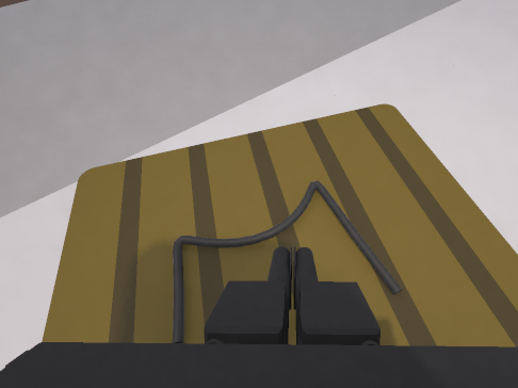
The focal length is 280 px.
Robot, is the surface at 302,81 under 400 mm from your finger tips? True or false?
true
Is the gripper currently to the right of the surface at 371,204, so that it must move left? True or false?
false
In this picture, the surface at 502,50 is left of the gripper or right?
right
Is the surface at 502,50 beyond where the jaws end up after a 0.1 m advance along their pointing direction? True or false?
true
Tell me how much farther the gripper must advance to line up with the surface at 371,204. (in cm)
approximately 5.8 cm
